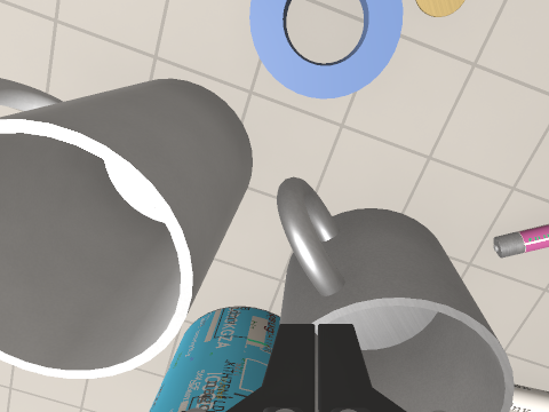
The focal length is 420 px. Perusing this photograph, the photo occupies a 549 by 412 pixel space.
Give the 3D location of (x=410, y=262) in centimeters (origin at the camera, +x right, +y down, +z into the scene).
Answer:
(5.0, 2.1, 15.2)

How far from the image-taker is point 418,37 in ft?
0.562

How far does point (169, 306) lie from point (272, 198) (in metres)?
0.085

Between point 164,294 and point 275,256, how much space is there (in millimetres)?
78

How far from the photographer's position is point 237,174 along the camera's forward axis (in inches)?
6.35

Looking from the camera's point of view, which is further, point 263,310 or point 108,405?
point 108,405

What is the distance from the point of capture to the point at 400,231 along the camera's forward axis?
0.178m

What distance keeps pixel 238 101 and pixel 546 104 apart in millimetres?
134

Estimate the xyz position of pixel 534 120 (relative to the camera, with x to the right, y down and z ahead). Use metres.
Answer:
(0.115, -0.038, 0.178)

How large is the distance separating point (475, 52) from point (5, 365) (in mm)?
302

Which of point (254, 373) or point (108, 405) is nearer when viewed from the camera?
point (254, 373)

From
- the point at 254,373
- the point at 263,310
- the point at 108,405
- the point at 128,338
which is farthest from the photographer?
the point at 108,405

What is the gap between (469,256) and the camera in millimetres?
205

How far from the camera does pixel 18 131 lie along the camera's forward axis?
0.313 ft

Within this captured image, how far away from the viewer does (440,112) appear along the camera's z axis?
181 mm

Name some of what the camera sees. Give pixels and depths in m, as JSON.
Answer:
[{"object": "battery", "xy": [546, 236], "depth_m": 0.187}, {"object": "mug", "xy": [386, 274], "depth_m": 0.144}]

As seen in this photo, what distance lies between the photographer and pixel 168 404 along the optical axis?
17.2cm

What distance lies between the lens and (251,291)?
22.4cm
